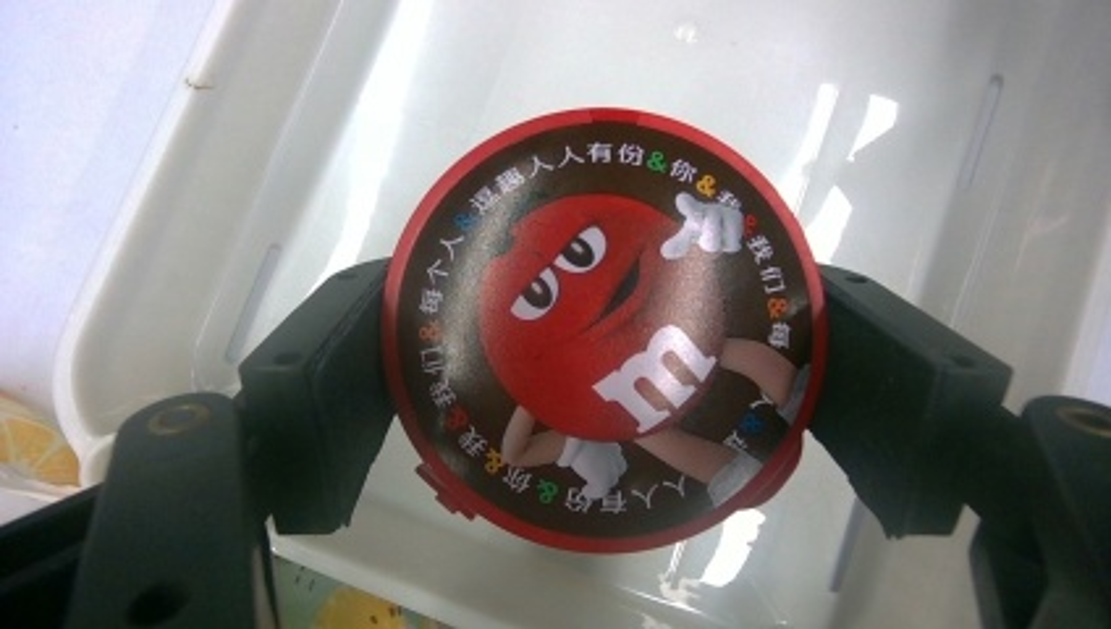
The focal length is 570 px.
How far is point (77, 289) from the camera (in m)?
0.163
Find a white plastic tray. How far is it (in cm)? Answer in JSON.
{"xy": [915, 114], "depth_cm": 16.2}
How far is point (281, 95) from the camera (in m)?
0.155
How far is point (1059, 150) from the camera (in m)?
0.150
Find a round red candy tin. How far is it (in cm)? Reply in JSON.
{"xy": [603, 328], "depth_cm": 7.3}
